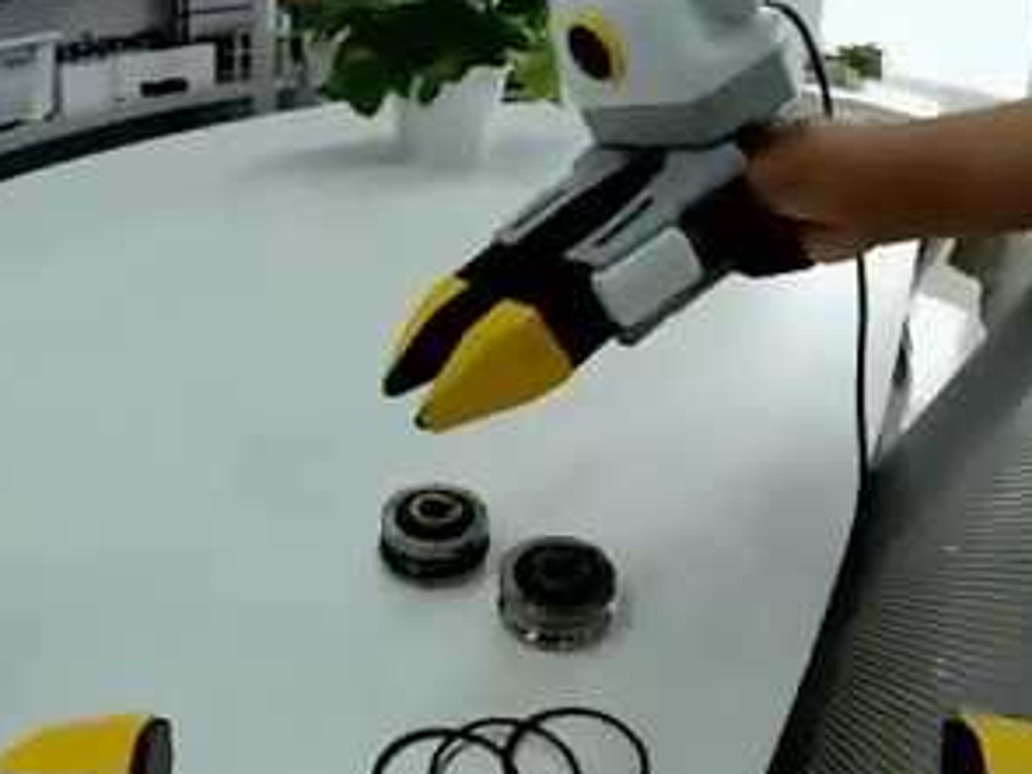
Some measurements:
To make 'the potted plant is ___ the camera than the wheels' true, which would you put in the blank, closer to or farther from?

farther from

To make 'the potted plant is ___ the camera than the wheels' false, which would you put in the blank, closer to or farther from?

closer to

